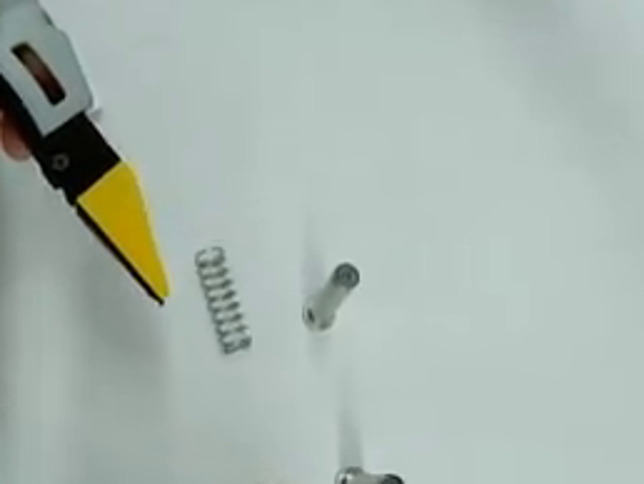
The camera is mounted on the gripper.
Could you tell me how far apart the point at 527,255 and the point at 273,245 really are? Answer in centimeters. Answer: About 15.9 centimeters
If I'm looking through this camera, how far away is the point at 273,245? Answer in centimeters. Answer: About 28.0 centimeters
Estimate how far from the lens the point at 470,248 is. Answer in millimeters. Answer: About 307 millimeters
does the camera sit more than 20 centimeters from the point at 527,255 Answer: Yes
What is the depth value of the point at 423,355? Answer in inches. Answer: About 10.7 inches
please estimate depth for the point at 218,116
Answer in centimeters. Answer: About 30.8 centimeters
